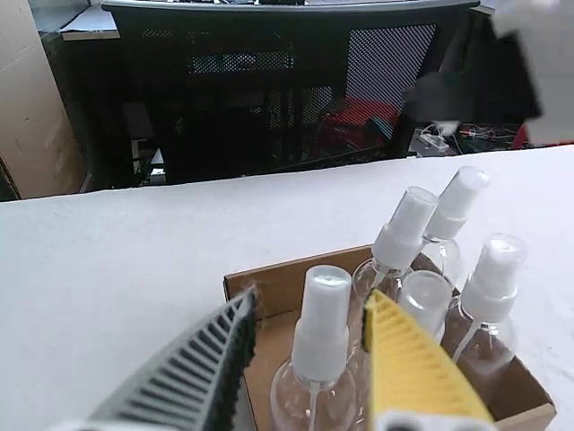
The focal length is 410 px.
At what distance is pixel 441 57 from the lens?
710mm

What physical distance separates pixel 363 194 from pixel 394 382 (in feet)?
1.399

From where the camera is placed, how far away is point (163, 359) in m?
0.093

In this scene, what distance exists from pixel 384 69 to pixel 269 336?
55.2 cm

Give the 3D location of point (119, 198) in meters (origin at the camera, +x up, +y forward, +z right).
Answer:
(0.018, 0.485, -0.193)

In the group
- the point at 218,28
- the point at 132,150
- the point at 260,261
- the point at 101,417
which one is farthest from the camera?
the point at 132,150

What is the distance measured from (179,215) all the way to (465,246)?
0.316 meters

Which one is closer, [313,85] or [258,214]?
[258,214]

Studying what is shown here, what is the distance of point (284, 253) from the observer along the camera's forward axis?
0.419 metres

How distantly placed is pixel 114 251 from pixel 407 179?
1.196 ft

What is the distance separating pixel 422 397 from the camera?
8.5 cm

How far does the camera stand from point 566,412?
0.967 feet

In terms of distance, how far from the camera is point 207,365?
92mm

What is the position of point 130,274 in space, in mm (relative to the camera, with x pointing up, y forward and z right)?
(-59, 394, -146)

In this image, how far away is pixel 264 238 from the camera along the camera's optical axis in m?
0.438

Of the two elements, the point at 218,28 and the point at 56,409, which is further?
the point at 218,28

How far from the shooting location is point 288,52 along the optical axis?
66.9cm

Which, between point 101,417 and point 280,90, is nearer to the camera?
point 101,417

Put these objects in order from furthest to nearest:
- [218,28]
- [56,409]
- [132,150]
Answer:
1. [132,150]
2. [218,28]
3. [56,409]

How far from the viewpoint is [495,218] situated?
0.471 metres

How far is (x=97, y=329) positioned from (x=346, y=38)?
0.560 m

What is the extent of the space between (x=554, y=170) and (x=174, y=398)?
618 mm

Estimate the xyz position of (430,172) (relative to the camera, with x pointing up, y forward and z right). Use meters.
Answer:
(0.054, 0.544, 0.198)
